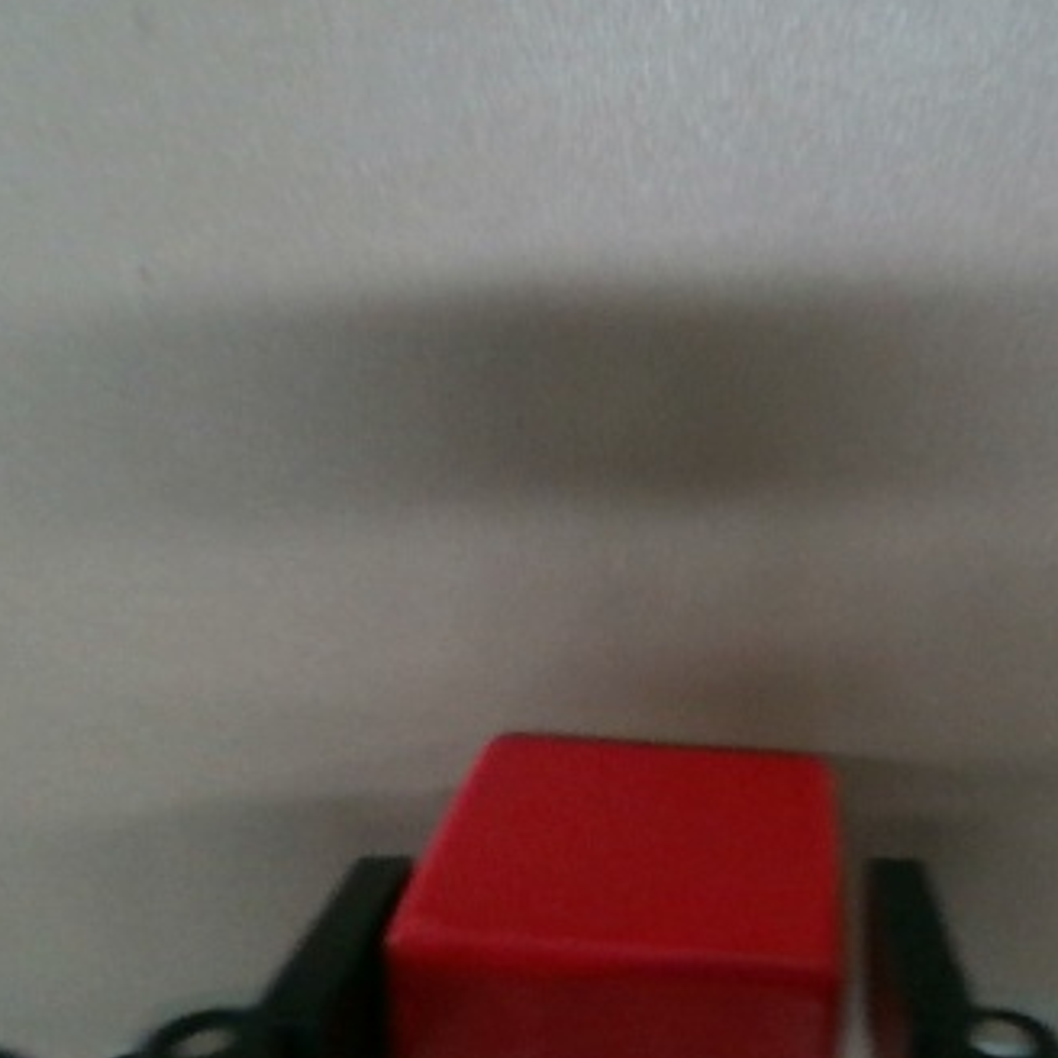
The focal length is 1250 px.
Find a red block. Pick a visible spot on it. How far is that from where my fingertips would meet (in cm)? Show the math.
Where the fingertips would meet: pixel (638, 922), depth ≈ 16.4 cm
Red block: pixel (617, 933), depth ≈ 12.7 cm
Forward = object depth - fingertip depth = 12.7 - 16.4 = -3.7 cm
Right of the fingertips ≈ 0.0 cm
Down from the fingertips ≈ -1.3 cm
Total distance = √(forward² + right² + down²) = √((-3.7)² + 0.0² + (-1.3)²) = 3.9 cm
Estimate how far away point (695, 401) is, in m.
0.15
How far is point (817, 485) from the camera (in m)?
0.16
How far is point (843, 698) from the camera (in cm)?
16.3
